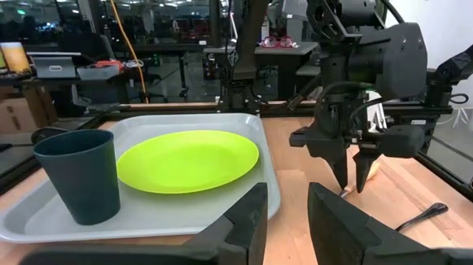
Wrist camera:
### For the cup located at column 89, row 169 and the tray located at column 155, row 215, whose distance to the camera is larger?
The tray

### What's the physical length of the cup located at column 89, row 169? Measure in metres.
0.119m

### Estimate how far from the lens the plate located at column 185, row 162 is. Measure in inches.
19.1in

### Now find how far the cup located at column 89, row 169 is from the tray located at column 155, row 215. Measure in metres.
0.100m

